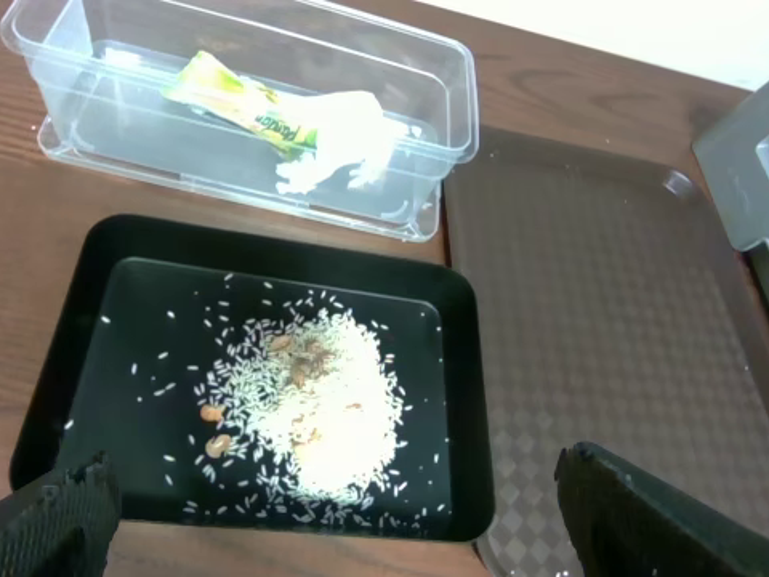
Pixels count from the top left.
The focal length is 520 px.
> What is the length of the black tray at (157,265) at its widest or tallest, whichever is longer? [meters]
Approx. 0.279 meters.
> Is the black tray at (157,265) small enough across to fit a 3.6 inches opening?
No.
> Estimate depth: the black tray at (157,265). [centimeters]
Approx. 37.3 centimeters.
